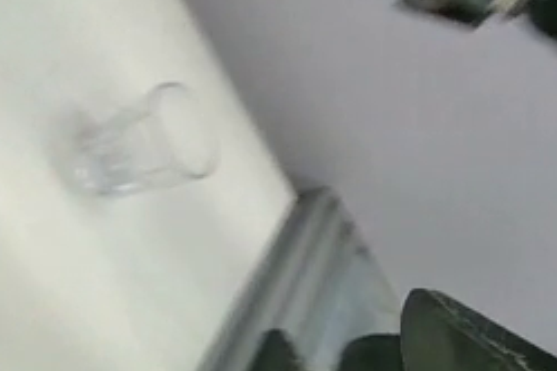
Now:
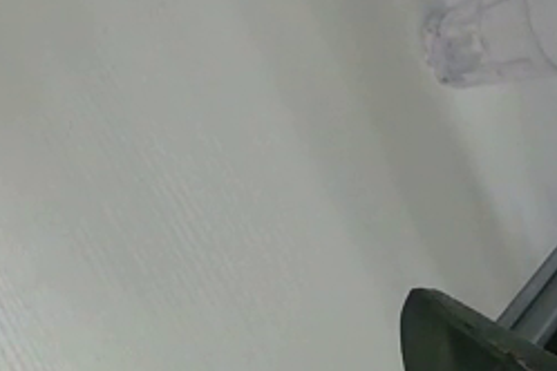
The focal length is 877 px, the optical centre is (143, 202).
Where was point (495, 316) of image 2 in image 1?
out of view
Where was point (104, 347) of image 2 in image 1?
out of view
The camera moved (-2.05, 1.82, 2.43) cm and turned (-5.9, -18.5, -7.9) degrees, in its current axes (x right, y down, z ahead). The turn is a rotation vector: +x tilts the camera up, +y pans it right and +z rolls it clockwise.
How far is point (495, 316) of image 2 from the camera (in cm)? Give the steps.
Match in image 1: out of view, so can't triangulate
Depth by eye ≈ 51.9 cm
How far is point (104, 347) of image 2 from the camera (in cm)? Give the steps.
Match in image 1: out of view, so can't triangulate
Depth by eye ≈ 36.0 cm
